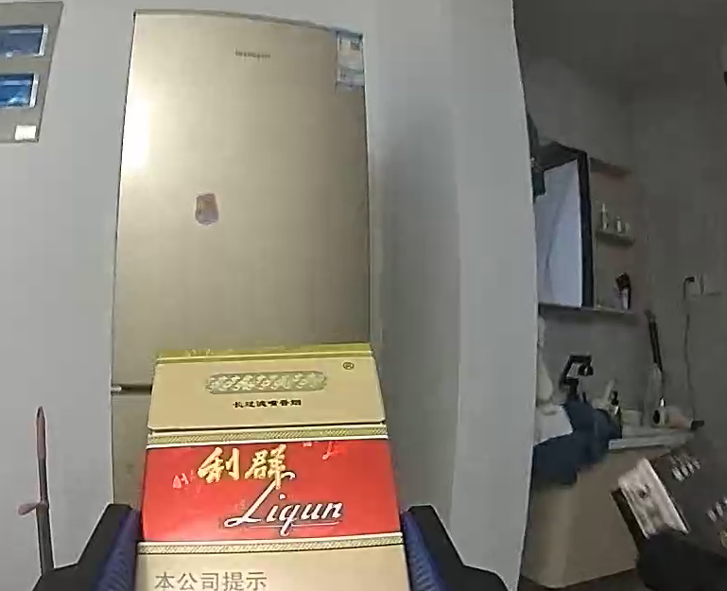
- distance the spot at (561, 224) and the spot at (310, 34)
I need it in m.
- About 1.373 m
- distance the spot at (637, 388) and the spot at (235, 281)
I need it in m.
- About 1.733 m
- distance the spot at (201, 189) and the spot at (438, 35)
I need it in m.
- About 0.856 m
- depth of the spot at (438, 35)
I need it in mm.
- About 1522 mm
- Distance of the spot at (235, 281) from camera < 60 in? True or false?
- True
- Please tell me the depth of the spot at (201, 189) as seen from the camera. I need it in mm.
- About 1112 mm
